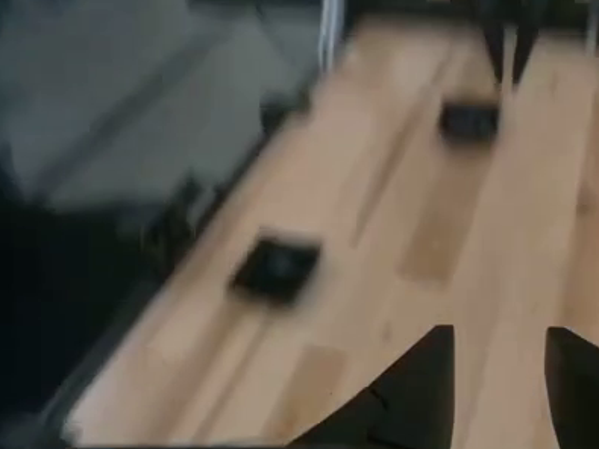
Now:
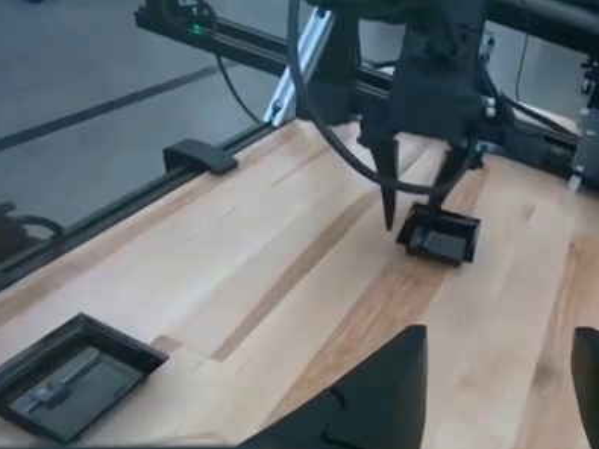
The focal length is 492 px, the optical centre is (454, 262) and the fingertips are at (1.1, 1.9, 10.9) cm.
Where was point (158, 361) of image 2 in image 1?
[316, 255]
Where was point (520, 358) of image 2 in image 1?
[561, 205]
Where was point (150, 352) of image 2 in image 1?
[309, 252]
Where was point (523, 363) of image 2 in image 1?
[565, 204]
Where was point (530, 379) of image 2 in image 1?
[574, 212]
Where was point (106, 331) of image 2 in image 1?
[279, 244]
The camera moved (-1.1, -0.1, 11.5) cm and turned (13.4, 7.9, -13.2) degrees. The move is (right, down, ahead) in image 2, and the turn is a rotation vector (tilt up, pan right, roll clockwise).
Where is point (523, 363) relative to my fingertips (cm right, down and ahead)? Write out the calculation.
Match in image 1: (565, 204)
Lens distortion: small
Without the rotation = (565, 204) rotated by (-13.4, -7.9, 13.2) degrees = (493, 338)
Disparity in x = 493 - 523 = -30 px
Pixels from centre = 493 - 454 = 39 px
Depth = (focal length · move right - pixels from centre · move ahead) / disparity = (492 · (-1.1) - 39 · 11.5) / (-30) = (-541.2 - 448.5) / (-30) = -989.7 / (-30) = 33.0 cm
Right of the camera = (x - centre x) · depth / focal length = (523 - 454) · 33.0 / 492 = 4.6 cm
Down from the camera = (y - centre y) · depth / focal length = (363 - 262) · 33.0 / 492 = 6.8 cm
Offset = (right, down, depth) - fingertips = (4.6, 6.8, 33.0) - (1.1, 1.9, 10.9) = (3.5, 4.9, 22.1) cm
Would the fingertips close on that exact spot? no
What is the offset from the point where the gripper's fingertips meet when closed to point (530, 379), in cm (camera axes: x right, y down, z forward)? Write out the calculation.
Match in image 1: (574, 212)
Lens distortion: small
Without the rotation = (574, 212) rotated by (-13.4, -7.9, 13.2) degrees = (500, 347)
Disparity in y = 347 - 379 = -32 px
Pixels from centre = 347 - 262 = 85 px
Depth = (focal length · move down - pixels from centre · move ahead) / disparity = (492 · (-0.1) - 85 · 11.5) / (-32) = (-49.2 - 977.5) / (-32) = -1026.7 / (-32) = 32.1 cm
Right of the camera = (x - centre x) · depth / focal length = (530 - 454) · 32.1 / 492 = 5.0 cm
Down from the camera = (y - centre y) · depth / focal length = (379 - 262) · 32.1 / 492 = 7.6 cm
Offset = (right, down, depth) - fingertips = (5.0, 7.6, 32.1) - (1.1, 1.9, 10.9) = (3.9, 5.7, 21.2) cm
Would the fingertips close on that exact spot? no
